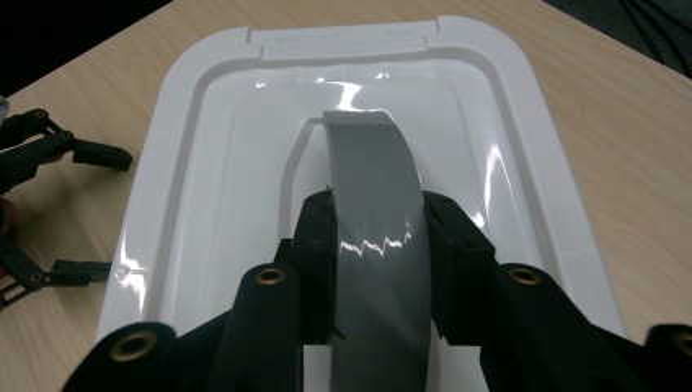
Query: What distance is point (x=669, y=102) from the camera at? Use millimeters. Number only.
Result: 303
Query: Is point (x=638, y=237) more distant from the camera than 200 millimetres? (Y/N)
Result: Y.
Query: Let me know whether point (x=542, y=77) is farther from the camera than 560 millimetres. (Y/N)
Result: N.
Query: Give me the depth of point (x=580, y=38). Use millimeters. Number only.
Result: 340
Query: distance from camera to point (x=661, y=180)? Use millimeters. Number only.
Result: 272
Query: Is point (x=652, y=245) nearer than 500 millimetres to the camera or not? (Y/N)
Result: Y.
